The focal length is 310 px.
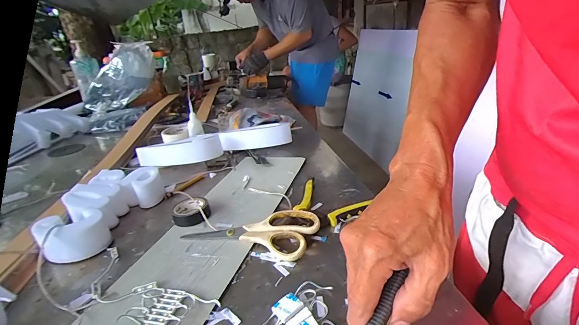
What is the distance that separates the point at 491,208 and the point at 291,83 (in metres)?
1.62

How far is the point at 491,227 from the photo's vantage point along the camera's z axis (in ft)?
1.22

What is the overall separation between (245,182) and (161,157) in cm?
26.7

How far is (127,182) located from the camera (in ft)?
1.74

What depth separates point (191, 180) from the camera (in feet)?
2.02

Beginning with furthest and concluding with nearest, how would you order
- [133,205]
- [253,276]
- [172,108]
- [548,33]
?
1. [172,108]
2. [133,205]
3. [253,276]
4. [548,33]

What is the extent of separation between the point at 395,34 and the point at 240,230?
6.859 ft

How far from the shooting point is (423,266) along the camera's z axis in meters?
0.23

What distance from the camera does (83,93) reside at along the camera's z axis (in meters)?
1.24

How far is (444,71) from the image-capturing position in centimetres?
30.7

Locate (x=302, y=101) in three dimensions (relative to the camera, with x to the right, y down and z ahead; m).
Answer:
(0.076, -0.358, 1.851)

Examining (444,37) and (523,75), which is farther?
(444,37)

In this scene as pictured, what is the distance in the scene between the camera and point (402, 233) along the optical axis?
231 mm

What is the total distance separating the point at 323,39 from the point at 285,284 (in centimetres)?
168.2

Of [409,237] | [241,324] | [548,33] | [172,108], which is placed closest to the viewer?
[548,33]

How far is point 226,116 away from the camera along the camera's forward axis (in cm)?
85.5

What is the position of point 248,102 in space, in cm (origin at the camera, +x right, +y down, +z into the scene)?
(-16.1, -23.5, 123.6)

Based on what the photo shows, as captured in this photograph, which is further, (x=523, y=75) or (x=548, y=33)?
(x=523, y=75)

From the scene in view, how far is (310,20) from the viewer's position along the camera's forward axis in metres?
1.72

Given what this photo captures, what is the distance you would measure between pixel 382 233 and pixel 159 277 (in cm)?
27.6

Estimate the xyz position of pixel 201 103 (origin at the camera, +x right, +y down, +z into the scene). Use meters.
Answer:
(-0.325, -0.217, 1.164)

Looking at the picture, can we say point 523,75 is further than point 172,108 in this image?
No

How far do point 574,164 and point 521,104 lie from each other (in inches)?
2.46
